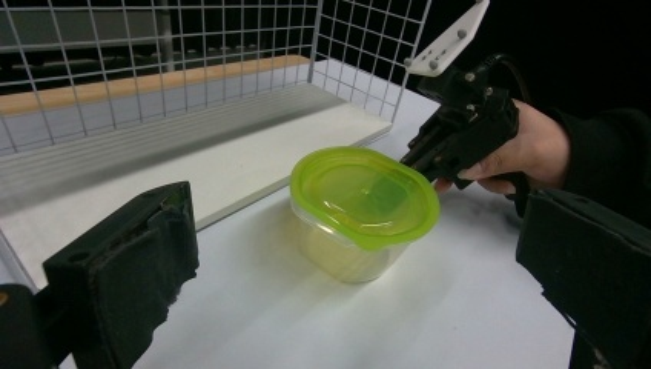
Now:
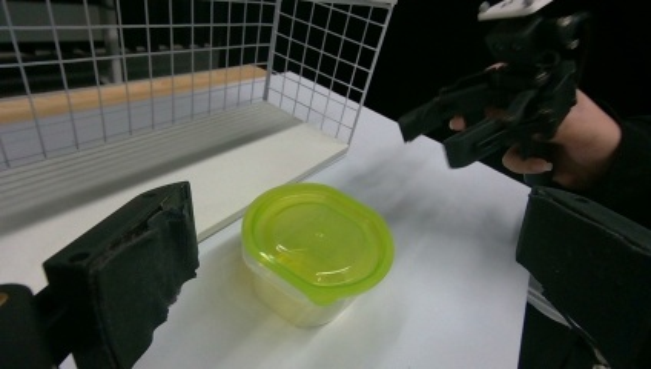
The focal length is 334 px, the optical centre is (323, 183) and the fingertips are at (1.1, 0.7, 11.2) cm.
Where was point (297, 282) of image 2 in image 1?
[345, 230]
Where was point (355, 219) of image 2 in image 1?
[399, 179]
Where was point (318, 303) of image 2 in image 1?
[366, 249]
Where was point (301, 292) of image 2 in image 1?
[349, 239]
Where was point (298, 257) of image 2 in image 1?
[345, 210]
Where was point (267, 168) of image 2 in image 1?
[312, 141]
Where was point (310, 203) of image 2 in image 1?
[354, 165]
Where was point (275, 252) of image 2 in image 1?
[323, 205]
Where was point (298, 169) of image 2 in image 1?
[342, 144]
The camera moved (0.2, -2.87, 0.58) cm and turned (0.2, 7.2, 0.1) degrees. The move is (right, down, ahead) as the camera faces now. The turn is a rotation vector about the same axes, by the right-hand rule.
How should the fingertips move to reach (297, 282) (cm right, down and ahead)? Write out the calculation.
Match in image 1: (345, 230)
Lens distortion: small
Without the rotation = (345, 230) rotated by (-0.2, -7.2, -0.1) degrees = (303, 231)
Shift in y = 231 - 282 = -51 px
Pixels from centre = 231 - 183 = 48 px
Depth = (focal length * move down - pixels from centre * move ahead) / shift = (334 * (-2.87) - 48 * 0.58) / (-51) = (-958.58 - 27.84) / (-51) = -986.42 / (-51) = 19.3 cm
Right of the camera = (x - centre x) * depth / focal length = (297 - 323) * 19.3 / 334 = -1.5 cm
Down from the camera = (y - centre y) * depth / focal length = (282 - 183) * 19.3 / 334 = 5.7 cm
Offset = (right, down, depth) - fingertips = (-1.5, 5.7, 19.3) - (1.1, 0.7, 11.2) = (-2.6, 5.0, 8.1) cm
If I closed now, would that point be between the fingertips? no
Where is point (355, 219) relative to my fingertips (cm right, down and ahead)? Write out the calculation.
Match in image 1: (399, 179)
Lens distortion: small
Without the rotation = (399, 179) rotated by (-0.2, -7.2, -0.1) degrees = (356, 180)
Shift in y = 180 - 219 = -39 px
Pixels from centre = 180 - 183 = -3 px
Depth = (focal length * move down - pixels from centre * move ahead) / shift = (334 * (-2.87) - (-3) * 0.58) / (-39) = (-958.58 - (-1.74)) / (-39) = -956.84 / (-39) = 24.5 cm
Right of the camera = (x - centre x) * depth / focal length = (355 - 323) * 24.5 / 334 = 2.3 cm
Down from the camera = (y - centre y) * depth / focal length = (219 - 183) * 24.5 / 334 = 2.6 cm
Offset = (right, down, depth) - fingertips = (2.3, 2.6, 24.5) - (1.1, 0.7, 11.2) = (1.2, 1.9, 13.3) cm
If I closed now, would that point be between the fingertips? no
